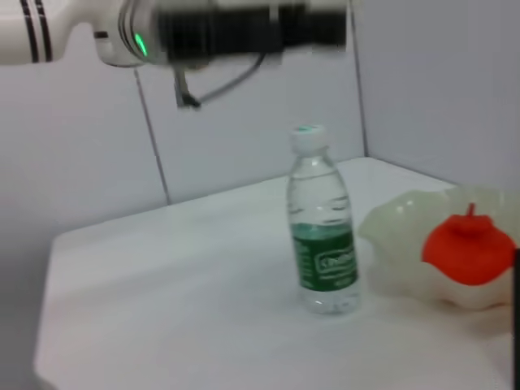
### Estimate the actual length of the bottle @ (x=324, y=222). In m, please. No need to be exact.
0.18 m

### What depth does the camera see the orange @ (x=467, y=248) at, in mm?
449 mm

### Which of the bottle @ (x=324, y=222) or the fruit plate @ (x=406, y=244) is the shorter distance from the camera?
the bottle

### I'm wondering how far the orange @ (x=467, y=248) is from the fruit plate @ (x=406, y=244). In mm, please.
103 mm

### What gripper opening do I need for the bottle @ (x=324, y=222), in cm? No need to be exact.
6 cm

